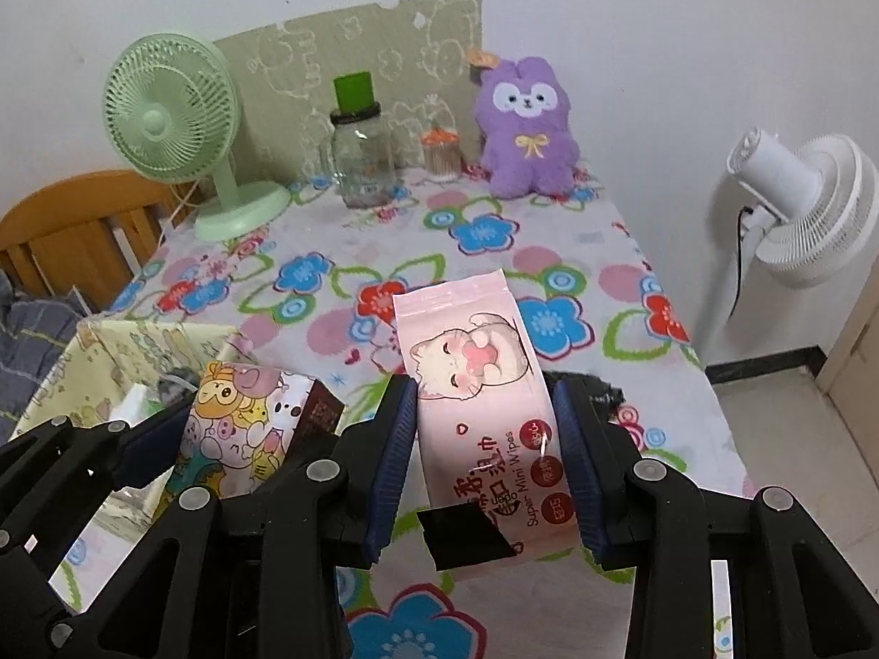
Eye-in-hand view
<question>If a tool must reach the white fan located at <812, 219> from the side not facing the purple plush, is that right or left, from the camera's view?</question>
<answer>Right.</answer>
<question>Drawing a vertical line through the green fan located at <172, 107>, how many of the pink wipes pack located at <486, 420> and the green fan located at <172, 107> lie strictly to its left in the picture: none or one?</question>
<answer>None.</answer>
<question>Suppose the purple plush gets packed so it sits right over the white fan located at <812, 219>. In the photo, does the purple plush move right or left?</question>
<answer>Right.</answer>
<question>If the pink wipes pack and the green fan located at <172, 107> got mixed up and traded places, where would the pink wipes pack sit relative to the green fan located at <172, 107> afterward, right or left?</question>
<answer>Left.</answer>
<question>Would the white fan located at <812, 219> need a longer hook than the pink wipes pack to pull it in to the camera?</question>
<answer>Yes.</answer>
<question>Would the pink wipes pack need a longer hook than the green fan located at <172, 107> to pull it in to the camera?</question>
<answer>No.</answer>
